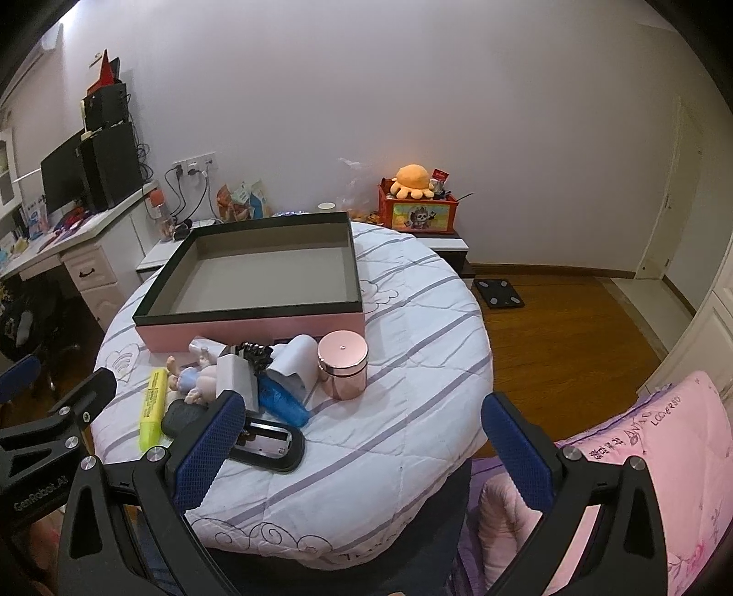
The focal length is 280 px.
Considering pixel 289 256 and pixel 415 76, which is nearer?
pixel 289 256

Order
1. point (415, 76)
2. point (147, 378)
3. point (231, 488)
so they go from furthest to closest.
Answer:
1. point (415, 76)
2. point (147, 378)
3. point (231, 488)

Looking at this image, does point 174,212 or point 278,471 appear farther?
point 174,212

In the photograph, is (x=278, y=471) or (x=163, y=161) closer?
(x=278, y=471)

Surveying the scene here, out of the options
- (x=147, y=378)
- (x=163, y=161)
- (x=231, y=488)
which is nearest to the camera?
(x=231, y=488)

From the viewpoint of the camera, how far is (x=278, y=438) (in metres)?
0.225

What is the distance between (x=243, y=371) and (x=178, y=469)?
193mm

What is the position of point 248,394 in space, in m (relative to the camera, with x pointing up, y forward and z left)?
(-0.073, 0.238, 0.104)

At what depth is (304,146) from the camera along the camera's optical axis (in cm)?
109.8

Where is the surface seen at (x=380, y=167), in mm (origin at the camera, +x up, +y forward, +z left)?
(688, 1202, -92)

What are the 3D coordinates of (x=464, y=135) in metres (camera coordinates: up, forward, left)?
(0.864, 1.108, -0.501)

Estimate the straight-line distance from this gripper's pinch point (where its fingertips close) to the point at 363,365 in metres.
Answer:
0.114

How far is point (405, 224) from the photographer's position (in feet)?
3.861

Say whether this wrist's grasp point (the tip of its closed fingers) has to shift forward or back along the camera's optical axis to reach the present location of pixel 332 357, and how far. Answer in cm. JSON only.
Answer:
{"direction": "forward", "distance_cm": 11.2}

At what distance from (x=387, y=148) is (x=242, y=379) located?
1.245m

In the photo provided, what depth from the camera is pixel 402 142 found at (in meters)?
1.128

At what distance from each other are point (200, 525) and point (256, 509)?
5.7cm

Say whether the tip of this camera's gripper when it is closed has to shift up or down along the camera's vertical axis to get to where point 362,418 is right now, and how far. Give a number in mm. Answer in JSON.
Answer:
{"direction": "down", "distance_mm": 59}

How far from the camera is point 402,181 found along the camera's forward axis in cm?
110.9

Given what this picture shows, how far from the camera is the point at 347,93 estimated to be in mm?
955

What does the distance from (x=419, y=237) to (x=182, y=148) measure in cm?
123.0

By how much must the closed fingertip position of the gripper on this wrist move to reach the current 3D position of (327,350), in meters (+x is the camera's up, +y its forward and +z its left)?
(0.004, 0.117, 0.031)

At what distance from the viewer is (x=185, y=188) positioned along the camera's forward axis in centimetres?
111.3

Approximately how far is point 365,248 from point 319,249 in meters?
0.078

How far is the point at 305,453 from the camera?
22.0 cm

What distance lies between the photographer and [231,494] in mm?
183

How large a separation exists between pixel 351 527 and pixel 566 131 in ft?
6.258
